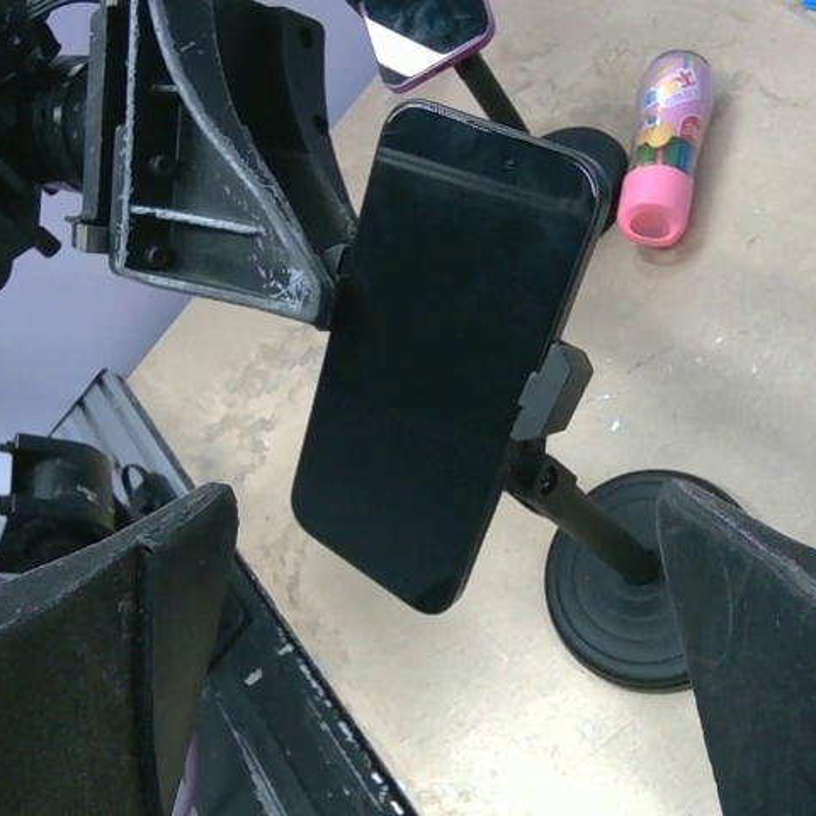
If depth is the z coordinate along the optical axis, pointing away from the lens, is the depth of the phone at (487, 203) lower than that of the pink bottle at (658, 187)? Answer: yes
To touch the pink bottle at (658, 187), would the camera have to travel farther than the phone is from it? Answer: yes
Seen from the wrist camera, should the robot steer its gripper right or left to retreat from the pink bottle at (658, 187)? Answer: left
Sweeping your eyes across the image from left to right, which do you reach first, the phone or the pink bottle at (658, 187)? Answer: the phone
